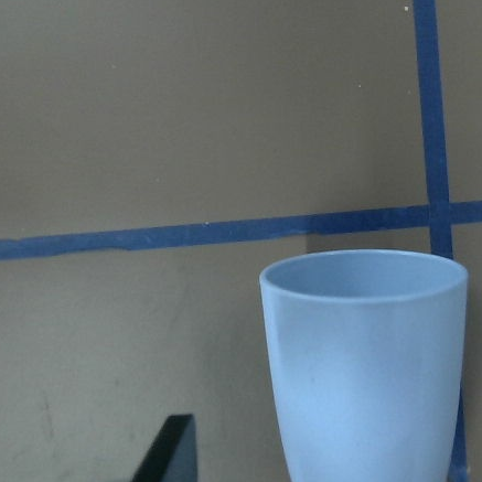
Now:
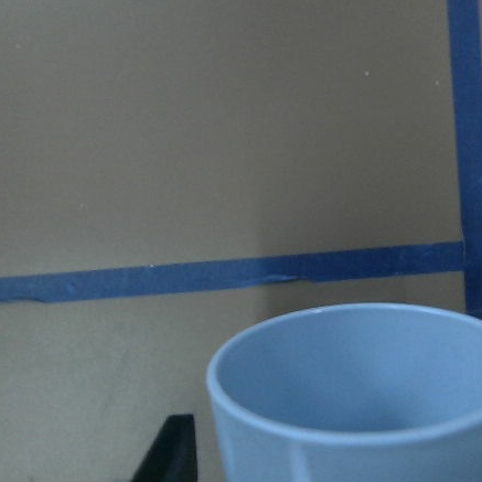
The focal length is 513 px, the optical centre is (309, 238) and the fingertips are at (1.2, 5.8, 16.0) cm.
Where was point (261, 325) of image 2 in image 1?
[290, 260]
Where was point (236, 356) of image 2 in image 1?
[274, 277]
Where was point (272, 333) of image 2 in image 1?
[298, 266]
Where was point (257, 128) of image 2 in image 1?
[282, 125]
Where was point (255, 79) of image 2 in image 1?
[280, 91]
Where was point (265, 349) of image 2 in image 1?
[293, 275]
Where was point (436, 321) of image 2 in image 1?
[409, 259]
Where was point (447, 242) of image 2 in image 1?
[417, 205]
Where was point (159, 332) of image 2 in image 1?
[211, 272]
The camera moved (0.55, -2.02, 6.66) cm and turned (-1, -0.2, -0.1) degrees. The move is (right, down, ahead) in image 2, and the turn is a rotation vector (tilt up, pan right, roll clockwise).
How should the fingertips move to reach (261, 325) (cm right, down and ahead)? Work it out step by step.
Same point in image 1: (290, 260)
Lens distortion: small
Without the rotation = (290, 260) rotated by (1, 0.2, 0.1) degrees = (292, 251)
Parallax in y = 251 − 325 = -74 px
Pixels from centre = 251 − 238 = 13 px
Depth = (focal length × move down − pixels from centre × move ahead) ÷ parallax = (513 × (-2.02) − 13 × 6.66) ÷ (-74) = (-1036.26 − 86.58) ÷ (-74) = -1122.84 ÷ (-74) = 15.2 cm
Right of the camera = (x − centre x) × depth ÷ focal length = (261 − 309) × 15.2 ÷ 513 = -1.4 cm
Down from the camera = (y − centre y) × depth ÷ focal length = (325 − 238) × 15.2 ÷ 513 = 2.6 cm
Offset = (right, down, depth) − fingertips = (-1.4, 2.6, 15.2) − (1.2, 5.8, 16.0) = (-2.6, -3.2, -0.8) cm
Would closing now pinch that exact spot? no
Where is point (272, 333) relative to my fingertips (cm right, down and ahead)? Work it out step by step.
Same point in image 1: (298, 266)
Lens distortion: small
Without the rotation = (298, 266) rotated by (1, 0.2, 0.1) degrees = (300, 257)
Parallax in y = 257 − 333 = -76 px
Pixels from centre = 257 − 238 = 19 px
Depth = (focal length × move down − pixels from centre × move ahead) ÷ parallax = (513 × (-2.02) − 19 × 6.66) ÷ (-76) = (-1036.26 − 126.54) ÷ (-76) = -1162.8 ÷ (-76) = 15.3 cm
Right of the camera = (x − centre x) × depth ÷ focal length = (272 − 309) × 15.3 ÷ 513 = -1.1 cm
Down from the camera = (y − centre y) × depth ÷ focal length = (333 − 238) × 15.3 ÷ 513 = 2.8 cm
Offset = (right, down, depth) − fingertips = (-1.1, 2.8, 15.3) − (1.2, 5.8, 16.0) = (-2.3, -3.0, -0.7) cm
Would closing now pinch that exact spot? no
